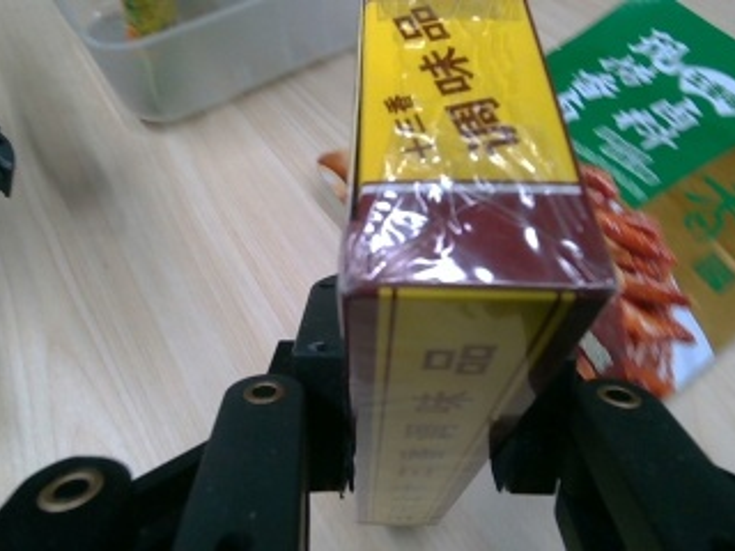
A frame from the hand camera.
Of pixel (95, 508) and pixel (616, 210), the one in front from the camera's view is pixel (95, 508).
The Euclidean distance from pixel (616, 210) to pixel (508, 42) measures 16.3 centimeters.
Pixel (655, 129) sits 23.4 centimeters from the camera.
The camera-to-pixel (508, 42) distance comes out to 6.5 centimeters.
